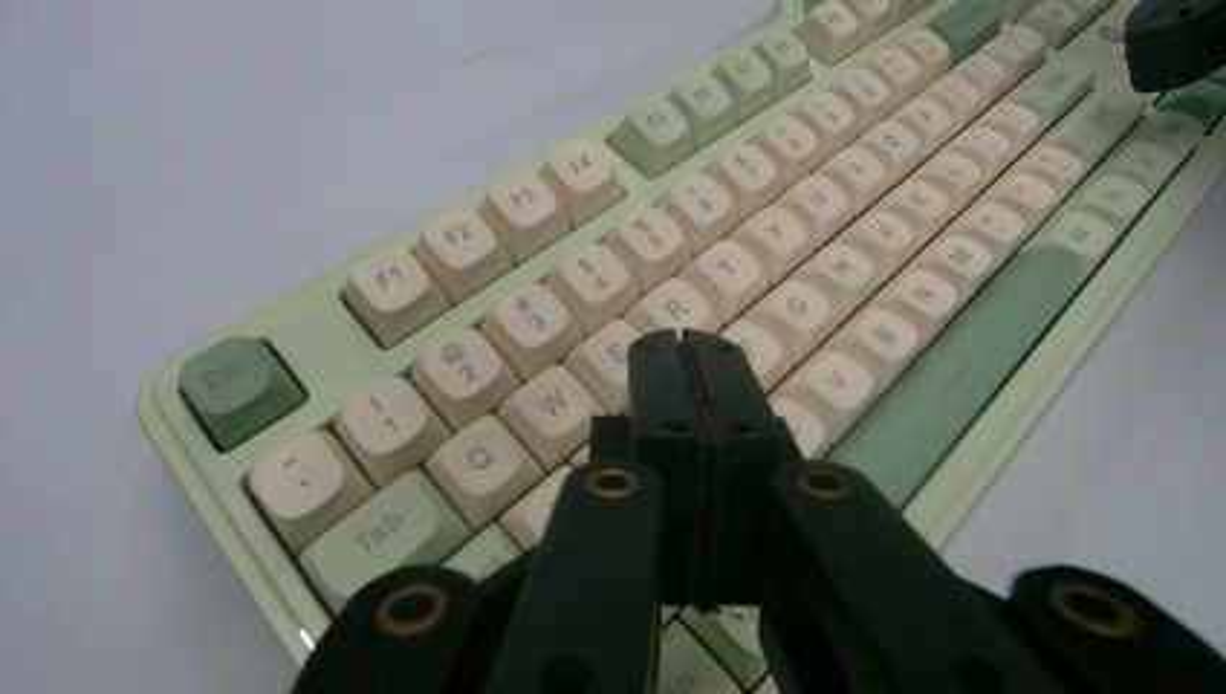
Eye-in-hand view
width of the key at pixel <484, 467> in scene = 0.7 inches
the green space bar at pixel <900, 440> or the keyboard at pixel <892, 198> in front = The green space bar
